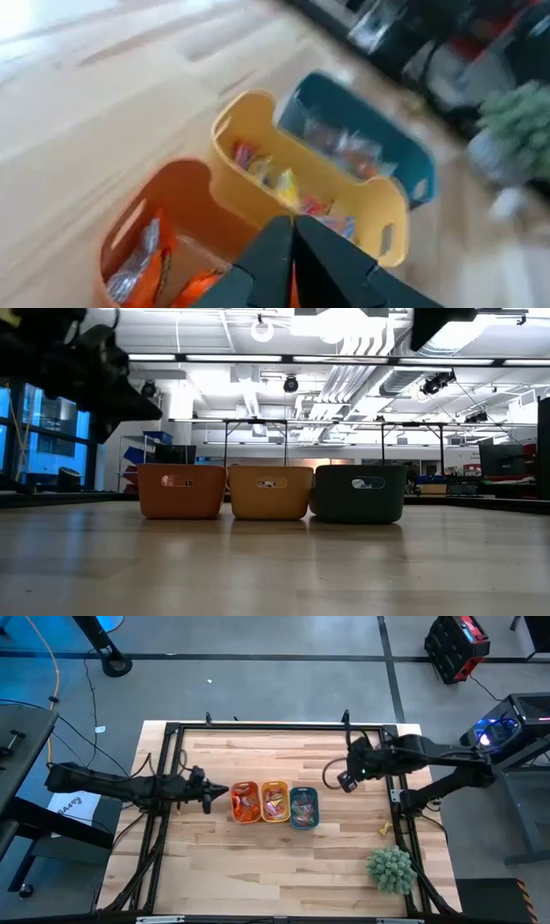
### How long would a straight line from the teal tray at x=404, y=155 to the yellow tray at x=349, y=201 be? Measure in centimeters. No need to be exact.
Straight line: 11 centimeters.

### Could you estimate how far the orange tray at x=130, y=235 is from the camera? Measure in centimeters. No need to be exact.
Looks like 20 centimeters.

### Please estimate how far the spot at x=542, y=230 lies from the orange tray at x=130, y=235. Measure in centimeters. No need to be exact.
I'd say 61 centimeters.

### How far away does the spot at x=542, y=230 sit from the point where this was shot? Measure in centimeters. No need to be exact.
It's about 59 centimeters away.

